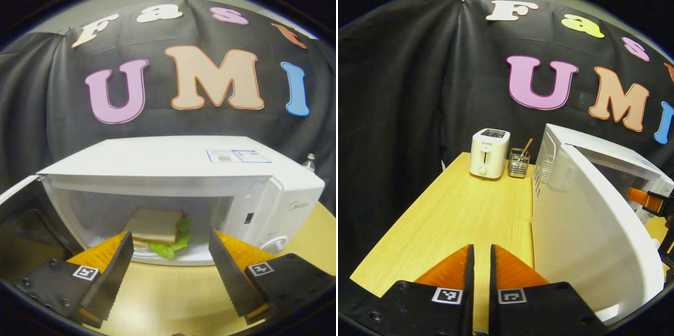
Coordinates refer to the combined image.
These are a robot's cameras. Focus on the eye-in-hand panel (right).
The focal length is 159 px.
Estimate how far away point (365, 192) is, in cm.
39.8
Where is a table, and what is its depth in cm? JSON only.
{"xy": [455, 209], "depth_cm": 41.3}
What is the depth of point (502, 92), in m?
0.642
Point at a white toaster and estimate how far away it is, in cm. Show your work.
Pixel: (489, 152)
Endpoints: (470, 150), (505, 156)
Apparent span = sqrt((505 - 470)^2 + (156 - 150)^2) = 36 px
Real span ≈ 12.4 cm
Distance from the camera = focal length * real span / apparent span = 159 * 12.4 / 36 = 54.8 cm
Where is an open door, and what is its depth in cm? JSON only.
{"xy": [590, 233], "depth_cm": 13.3}
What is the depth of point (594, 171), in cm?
17.8
